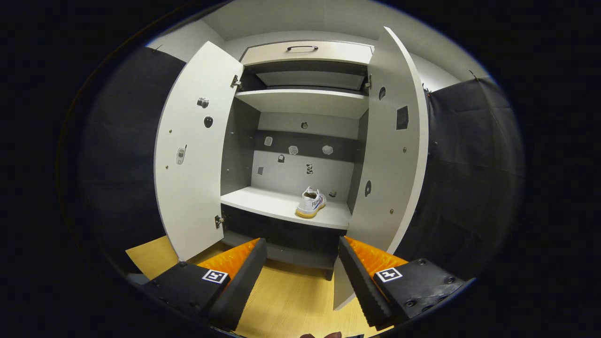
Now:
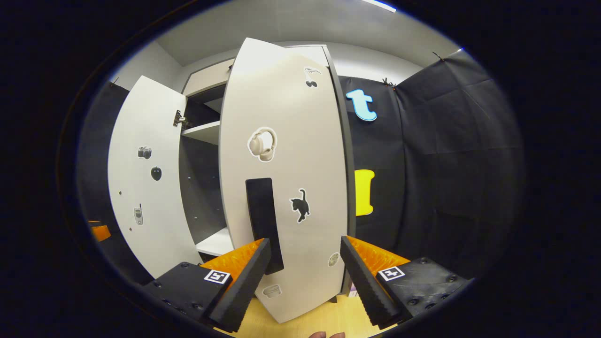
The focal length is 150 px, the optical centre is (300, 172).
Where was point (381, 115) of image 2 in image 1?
hidden
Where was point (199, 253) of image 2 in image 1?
[221, 205]
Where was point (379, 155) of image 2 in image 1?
hidden
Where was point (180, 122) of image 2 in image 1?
[236, 85]
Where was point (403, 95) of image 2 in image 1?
[436, 102]
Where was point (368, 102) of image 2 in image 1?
hidden
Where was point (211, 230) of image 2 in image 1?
[236, 186]
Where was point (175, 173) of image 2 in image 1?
[224, 126]
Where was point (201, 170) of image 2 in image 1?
[243, 130]
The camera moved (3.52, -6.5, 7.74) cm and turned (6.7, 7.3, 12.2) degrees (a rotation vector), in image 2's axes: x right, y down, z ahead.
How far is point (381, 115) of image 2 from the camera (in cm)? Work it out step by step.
Match in image 1: hidden, so can't triangulate
Estimated depth ≈ 89.9 cm
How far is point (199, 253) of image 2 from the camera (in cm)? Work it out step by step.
Match in image 1: (221, 205)
Lens distortion: too large to triangulate
Estimated depth ≈ 36.2 cm
